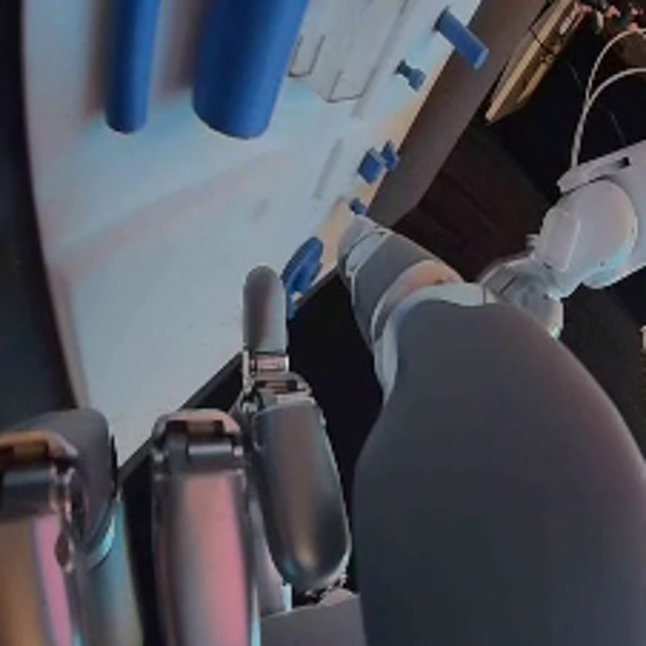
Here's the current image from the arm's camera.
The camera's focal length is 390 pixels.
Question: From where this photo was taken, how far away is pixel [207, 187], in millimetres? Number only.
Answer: 191

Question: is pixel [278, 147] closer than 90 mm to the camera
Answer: no

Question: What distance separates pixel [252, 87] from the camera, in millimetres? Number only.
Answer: 128

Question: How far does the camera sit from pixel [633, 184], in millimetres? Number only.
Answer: 328

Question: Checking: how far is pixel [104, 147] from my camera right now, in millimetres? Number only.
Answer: 123

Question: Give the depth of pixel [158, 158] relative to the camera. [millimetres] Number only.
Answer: 150

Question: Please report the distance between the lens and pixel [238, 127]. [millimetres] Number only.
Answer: 136

